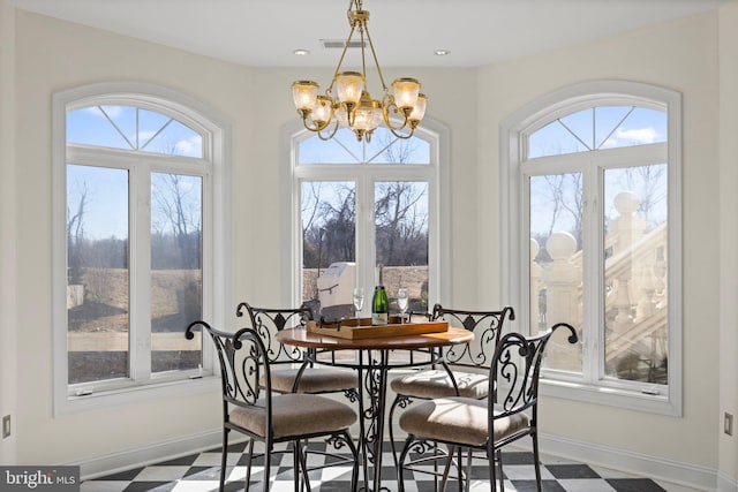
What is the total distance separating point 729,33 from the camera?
3.63 metres

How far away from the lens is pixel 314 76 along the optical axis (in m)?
4.89

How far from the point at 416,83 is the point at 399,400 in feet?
5.79

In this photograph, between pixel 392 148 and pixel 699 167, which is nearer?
pixel 699 167

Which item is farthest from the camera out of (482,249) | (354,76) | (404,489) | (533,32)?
(482,249)

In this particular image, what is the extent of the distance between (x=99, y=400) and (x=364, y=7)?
276 centimetres

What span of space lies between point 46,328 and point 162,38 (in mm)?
1905

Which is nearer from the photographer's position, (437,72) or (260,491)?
(260,491)

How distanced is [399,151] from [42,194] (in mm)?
2447

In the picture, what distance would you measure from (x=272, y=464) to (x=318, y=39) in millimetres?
2678

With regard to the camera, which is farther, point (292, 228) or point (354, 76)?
point (292, 228)

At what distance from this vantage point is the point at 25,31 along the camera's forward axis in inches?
146

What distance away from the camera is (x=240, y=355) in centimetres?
479

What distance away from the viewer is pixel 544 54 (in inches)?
180

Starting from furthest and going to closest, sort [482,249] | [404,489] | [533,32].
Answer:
[482,249] → [533,32] → [404,489]

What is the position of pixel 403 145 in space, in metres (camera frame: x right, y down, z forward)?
(0.25, -0.75, 5.02)

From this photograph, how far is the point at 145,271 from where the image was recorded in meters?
4.43

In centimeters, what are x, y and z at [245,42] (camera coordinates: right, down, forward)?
(-79, -130, 430)

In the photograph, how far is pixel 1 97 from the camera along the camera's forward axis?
11.4ft

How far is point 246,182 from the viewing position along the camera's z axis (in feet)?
15.9

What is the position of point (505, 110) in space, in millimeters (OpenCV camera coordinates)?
(976, -972, 4805)

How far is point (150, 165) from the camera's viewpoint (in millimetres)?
4473

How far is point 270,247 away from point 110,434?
163 cm
